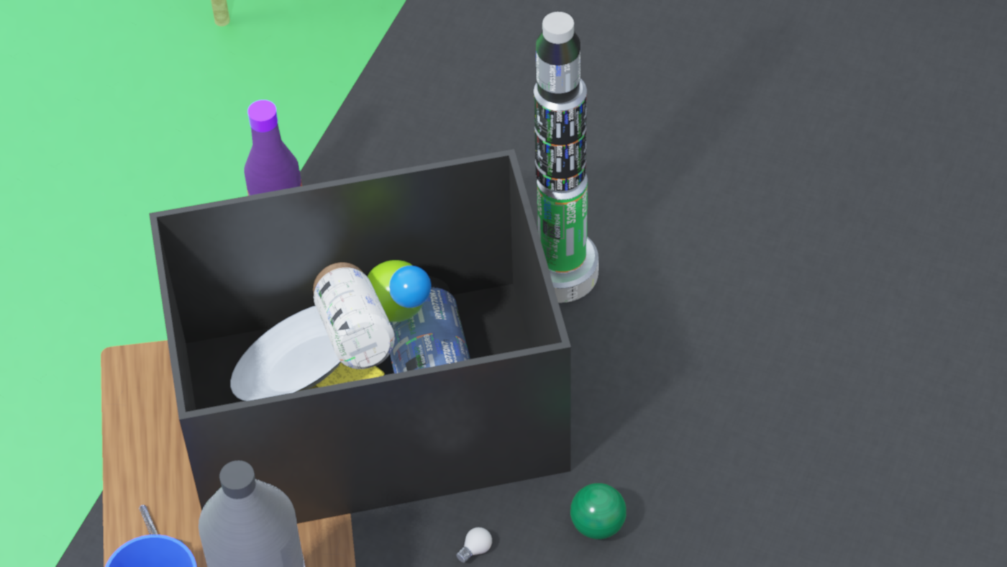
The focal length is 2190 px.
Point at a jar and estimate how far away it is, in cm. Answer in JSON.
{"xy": [352, 316], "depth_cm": 214.9}
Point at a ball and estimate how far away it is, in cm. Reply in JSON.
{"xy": [410, 286], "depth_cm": 222.5}
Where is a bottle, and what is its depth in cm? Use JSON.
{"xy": [558, 59], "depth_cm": 214.7}
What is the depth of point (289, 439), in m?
2.135
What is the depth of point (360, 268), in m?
2.359
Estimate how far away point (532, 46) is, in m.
2.665
